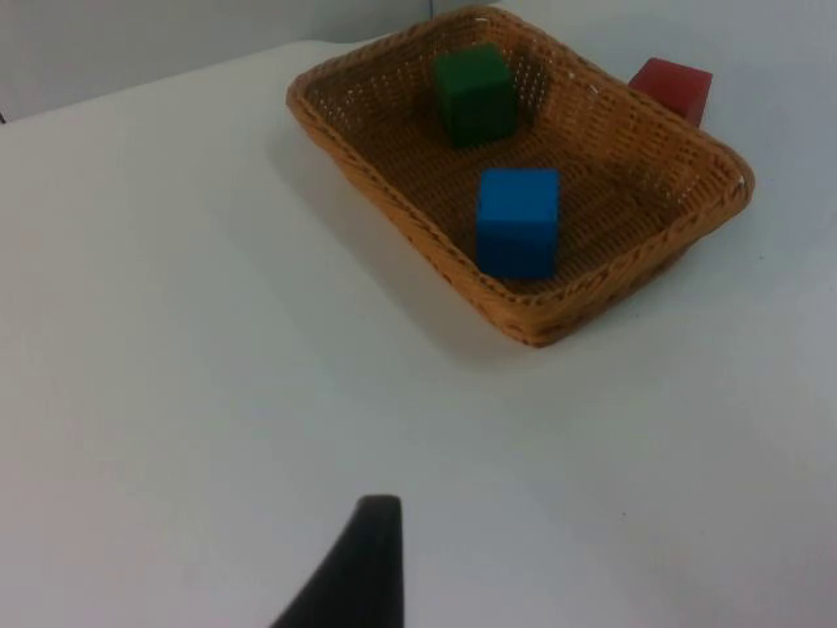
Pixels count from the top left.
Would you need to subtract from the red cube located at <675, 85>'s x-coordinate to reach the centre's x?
yes
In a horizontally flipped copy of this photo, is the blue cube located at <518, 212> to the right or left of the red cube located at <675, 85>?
right
